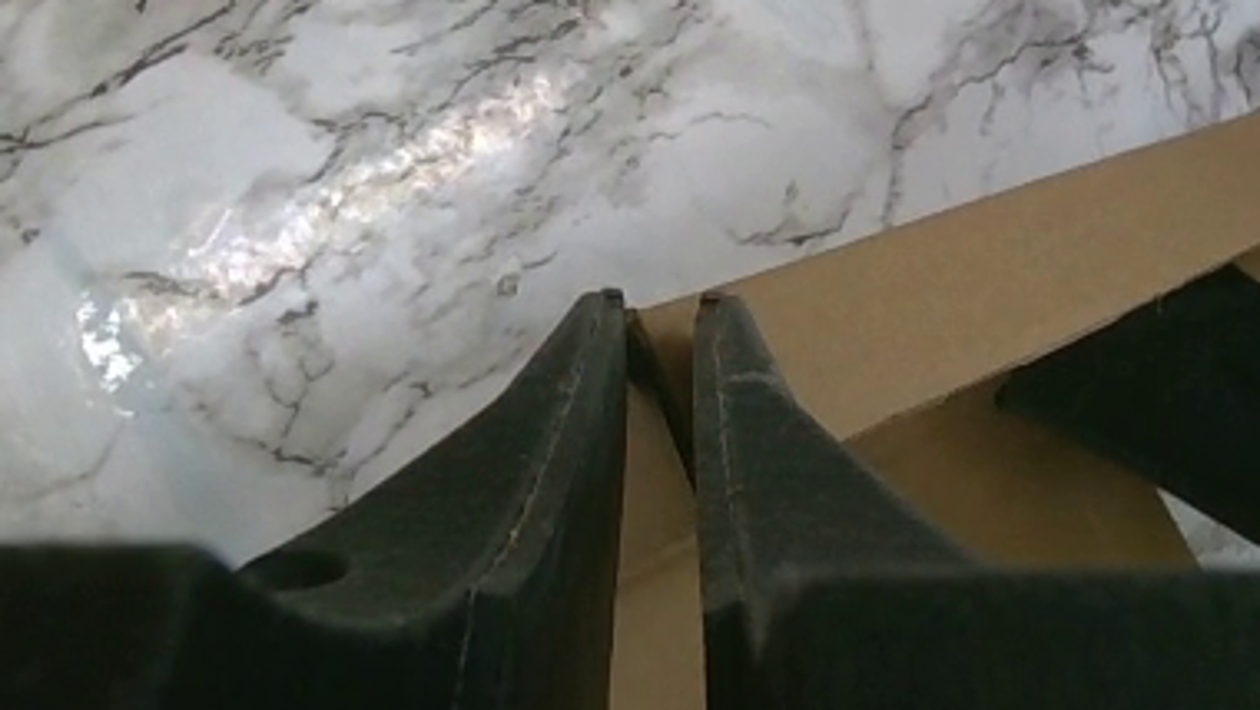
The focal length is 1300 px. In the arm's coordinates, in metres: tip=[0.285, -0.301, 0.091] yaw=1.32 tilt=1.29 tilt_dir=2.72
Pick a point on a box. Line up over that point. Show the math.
Box: pixel (893, 333)
Where the gripper would land: (649, 333)
Offset right in the picture ≈ 0.032 m
Offset up in the picture ≈ 0.003 m
Picture right, in the arm's axes = (cos(yaw), sin(yaw)) = (cos(1.32), sin(1.32)) = (0.248, 0.969)
Picture up, in the arm's axes = (-sin(yaw), cos(yaw)) = (-0.969, 0.248)
Move = offset right × picture right + offset up × picture up = 0.032 × (0.248, 0.969) + 0.003 × (-0.969, 0.248) = (0.005, 0.032) m
New position = tip + move = (0.285, -0.301) + (0.005, 0.032) = (0.290, -0.269) m
Distance to move = √(0.005² + 0.032²) = 0.032 m
Lined up already (within 0.02 m)? 0.032 ≥ 0.02, so no
